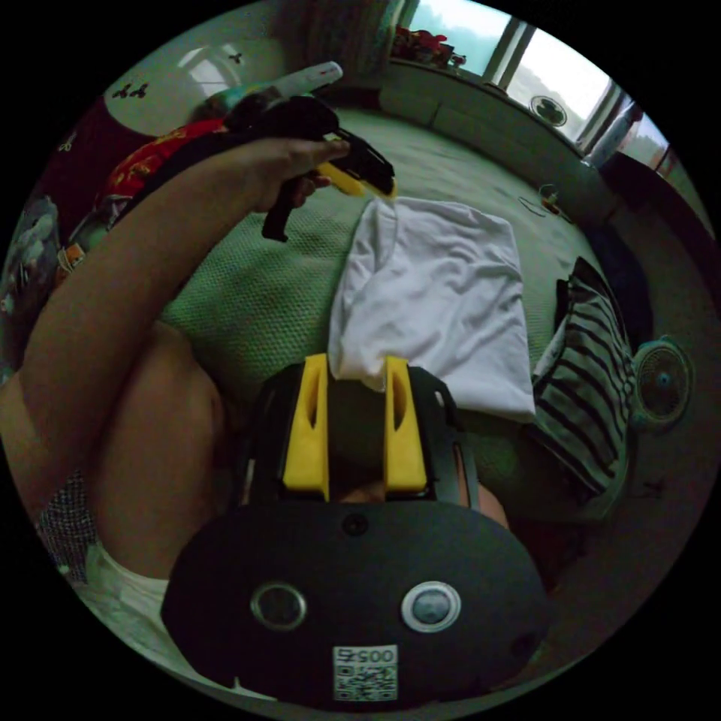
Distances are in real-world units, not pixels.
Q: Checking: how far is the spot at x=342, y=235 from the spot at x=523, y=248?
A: 48.7 cm
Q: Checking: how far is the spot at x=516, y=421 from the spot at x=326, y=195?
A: 55.7 cm
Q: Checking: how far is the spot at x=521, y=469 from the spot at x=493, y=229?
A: 46.6 cm
